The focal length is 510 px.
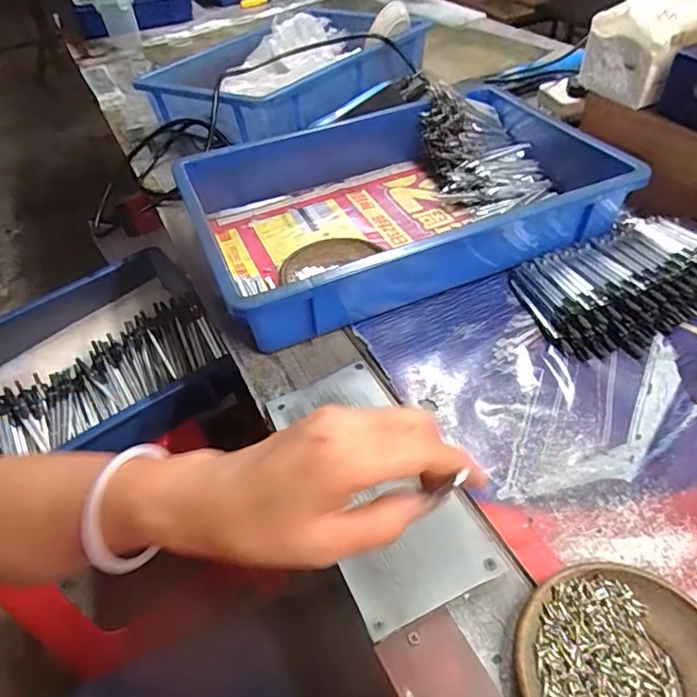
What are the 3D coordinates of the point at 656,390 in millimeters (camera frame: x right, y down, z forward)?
(249, 34, 414)

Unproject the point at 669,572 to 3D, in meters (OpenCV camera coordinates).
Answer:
(0.201, 0.140, 0.321)

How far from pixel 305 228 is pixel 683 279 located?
1.257 feet

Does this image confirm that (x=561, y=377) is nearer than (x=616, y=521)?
No

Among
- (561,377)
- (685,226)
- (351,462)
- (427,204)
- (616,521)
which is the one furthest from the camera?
(427,204)

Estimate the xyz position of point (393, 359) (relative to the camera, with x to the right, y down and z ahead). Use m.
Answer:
(0.040, 0.010, 0.459)

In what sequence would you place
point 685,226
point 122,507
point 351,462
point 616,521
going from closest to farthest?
point 351,462 → point 122,507 → point 616,521 → point 685,226

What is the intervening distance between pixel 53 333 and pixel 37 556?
0.51 metres

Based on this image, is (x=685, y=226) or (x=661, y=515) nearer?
(x=661, y=515)

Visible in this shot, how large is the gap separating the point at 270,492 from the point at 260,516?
1.3cm

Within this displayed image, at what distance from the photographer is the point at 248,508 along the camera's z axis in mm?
222

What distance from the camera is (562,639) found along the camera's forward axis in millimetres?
291

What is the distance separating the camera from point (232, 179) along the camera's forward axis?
0.62 m

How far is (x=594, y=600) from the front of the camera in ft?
0.98

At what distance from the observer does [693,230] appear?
0.51 meters

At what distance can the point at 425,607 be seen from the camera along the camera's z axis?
310 millimetres

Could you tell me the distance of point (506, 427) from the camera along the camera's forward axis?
15.76 inches

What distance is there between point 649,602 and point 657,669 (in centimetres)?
3.4

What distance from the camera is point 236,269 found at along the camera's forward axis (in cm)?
55.7

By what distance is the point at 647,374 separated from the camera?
426mm

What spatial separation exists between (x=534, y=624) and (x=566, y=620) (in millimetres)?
20

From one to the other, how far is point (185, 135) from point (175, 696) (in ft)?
2.21
